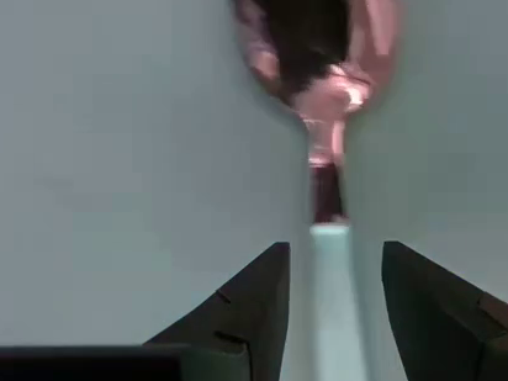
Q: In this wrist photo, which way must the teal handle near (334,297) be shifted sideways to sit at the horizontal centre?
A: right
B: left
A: B
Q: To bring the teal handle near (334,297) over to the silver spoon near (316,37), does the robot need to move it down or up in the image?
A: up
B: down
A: A
